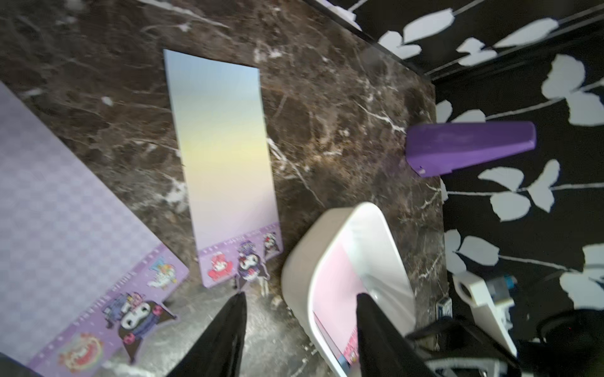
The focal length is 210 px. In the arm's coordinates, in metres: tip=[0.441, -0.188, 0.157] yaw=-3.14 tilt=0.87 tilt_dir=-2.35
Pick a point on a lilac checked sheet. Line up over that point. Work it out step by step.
Lilac checked sheet: at (64, 212)
Going straight down, the gripper lands at: (202, 252)
Gap right in the picture ≈ -0.093 m
Gap up in the picture ≈ 0.037 m
Picture right, in the arm's axes = (cos(yaw), sin(yaw)) = (cos(-3.14), sin(-3.14)) = (-1.000, -0.002)
Picture up, in the arm's axes = (-sin(yaw), cos(yaw)) = (0.002, -1.000)
Move = gap right * picture right + gap up * picture up = -0.093 * (-1.000, -0.002) + 0.037 * (0.002, -1.000) = (0.093, -0.037) m
Target = tip + move = (0.441, -0.188) + (0.093, -0.037) = (0.534, -0.225) m
Length of the move = sqrt(0.093^2 + (-0.037)^2) = 0.100 m
Lined up already (within 0.02 m)? 0.100 >= 0.02, so no
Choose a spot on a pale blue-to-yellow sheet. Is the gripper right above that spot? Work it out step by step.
Pale blue-to-yellow sheet: at (222, 146)
Going straight down, the gripper lands at: (202, 252)
Gap right in the picture ≈ 0.014 m
Gap up in the picture ≈ 0.099 m
Picture right, in the arm's axes = (cos(yaw), sin(yaw)) = (cos(-3.14), sin(-3.14)) = (-1.000, -0.002)
Picture up, in the arm's axes = (-sin(yaw), cos(yaw)) = (0.002, -1.000)
Move = gap right * picture right + gap up * picture up = 0.014 * (-1.000, -0.002) + 0.099 * (0.002, -1.000) = (-0.014, -0.099) m
Target = tip + move = (0.441, -0.188) + (-0.014, -0.099) = (0.427, -0.287) m
Length of the move = sqrt((-0.014)^2 + (-0.099)^2) = 0.100 m
Lined up (within 0.02 m)? 0.100 >= 0.02, so no
